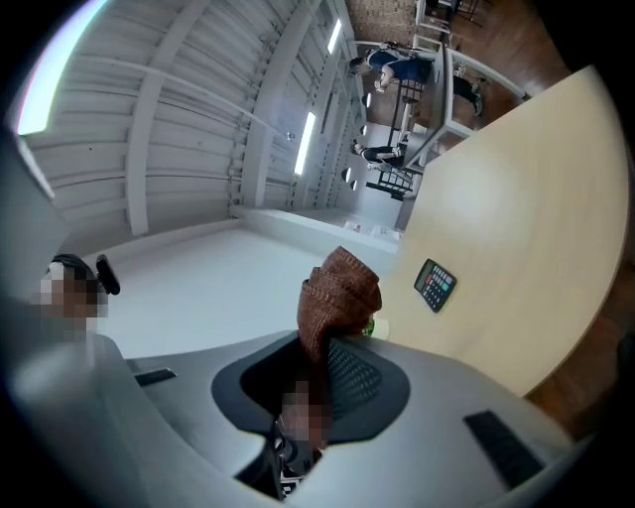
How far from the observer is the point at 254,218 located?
193.1 centimetres

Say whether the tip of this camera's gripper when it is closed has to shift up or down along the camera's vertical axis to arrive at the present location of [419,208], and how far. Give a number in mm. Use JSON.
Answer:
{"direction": "up", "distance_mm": 309}

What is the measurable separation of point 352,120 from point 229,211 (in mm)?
4891

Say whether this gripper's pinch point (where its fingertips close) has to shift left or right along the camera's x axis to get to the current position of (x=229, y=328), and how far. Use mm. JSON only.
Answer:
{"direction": "left", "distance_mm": 412}

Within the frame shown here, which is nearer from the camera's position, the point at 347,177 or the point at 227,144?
the point at 227,144

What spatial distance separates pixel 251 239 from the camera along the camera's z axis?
1662 mm

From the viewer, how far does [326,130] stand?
348.8 cm

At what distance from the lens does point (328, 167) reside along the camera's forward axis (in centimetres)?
447.8

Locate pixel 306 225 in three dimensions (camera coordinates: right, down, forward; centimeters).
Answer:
(-12.6, -31.4, 173.2)

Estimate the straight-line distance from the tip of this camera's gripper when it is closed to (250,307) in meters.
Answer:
0.807

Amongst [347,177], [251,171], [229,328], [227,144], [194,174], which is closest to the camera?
[229,328]

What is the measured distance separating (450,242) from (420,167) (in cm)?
166.0

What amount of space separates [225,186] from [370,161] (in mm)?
2405

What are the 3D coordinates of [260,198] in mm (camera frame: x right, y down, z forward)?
(-877, -834, 2173)

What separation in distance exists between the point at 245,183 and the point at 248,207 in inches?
16.52

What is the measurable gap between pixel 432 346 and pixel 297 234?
1647mm

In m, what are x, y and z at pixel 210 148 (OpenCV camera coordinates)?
(-1.329, -1.308, 1.413)

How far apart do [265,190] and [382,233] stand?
2.295 m

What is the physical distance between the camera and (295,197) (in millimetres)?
3838

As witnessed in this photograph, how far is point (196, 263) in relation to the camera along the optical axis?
985 mm

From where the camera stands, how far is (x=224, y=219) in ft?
5.840

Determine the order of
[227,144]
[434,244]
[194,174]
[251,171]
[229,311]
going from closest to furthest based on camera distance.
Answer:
1. [434,244]
2. [229,311]
3. [194,174]
4. [227,144]
5. [251,171]

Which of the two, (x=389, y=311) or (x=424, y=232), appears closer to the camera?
(x=424, y=232)

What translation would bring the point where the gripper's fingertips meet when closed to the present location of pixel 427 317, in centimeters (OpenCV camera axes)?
(36.3, 15.6, 29.0)

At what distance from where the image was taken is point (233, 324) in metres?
0.640

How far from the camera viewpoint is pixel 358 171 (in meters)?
4.654
